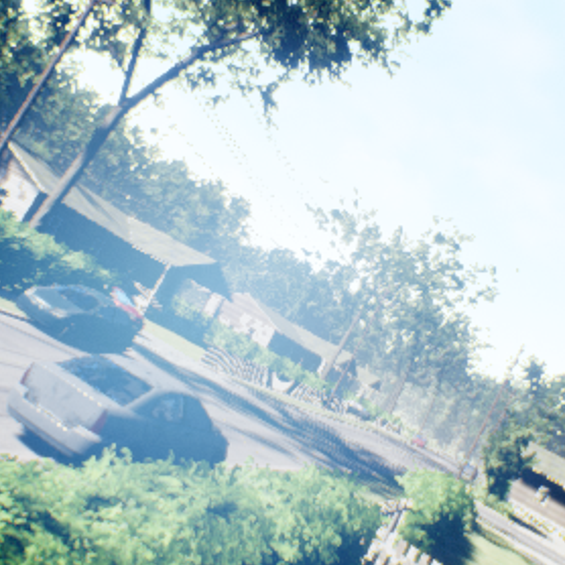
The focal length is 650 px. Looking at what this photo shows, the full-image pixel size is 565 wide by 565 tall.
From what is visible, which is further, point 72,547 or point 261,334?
point 261,334

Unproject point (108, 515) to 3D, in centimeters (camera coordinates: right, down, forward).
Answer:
(-103, 139, 400)

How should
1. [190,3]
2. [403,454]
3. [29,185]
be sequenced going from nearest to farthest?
[190,3]
[29,185]
[403,454]

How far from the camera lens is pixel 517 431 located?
47860 millimetres

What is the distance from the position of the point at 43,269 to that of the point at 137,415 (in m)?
17.1

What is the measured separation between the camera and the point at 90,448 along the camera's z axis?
931cm

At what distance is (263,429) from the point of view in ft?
81.5

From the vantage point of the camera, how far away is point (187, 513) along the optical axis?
187 inches

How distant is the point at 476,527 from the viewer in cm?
3140

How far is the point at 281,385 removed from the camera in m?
50.1

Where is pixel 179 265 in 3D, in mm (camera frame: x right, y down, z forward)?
(-7762, -1385, 50360)

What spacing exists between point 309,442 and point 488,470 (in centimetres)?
2501

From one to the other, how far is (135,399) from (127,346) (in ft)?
46.7

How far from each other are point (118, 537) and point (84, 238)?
155ft

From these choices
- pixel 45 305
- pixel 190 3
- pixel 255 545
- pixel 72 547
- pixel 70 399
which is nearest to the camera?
pixel 72 547

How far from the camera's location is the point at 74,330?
20660mm

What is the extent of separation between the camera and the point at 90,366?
10.4m

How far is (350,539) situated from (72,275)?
21.3 meters

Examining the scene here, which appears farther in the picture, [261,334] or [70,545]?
[261,334]

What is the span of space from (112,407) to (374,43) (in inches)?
923

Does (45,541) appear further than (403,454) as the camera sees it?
No

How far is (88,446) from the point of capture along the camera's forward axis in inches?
366

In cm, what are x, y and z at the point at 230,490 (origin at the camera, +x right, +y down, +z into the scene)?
(-43, 179, 568)
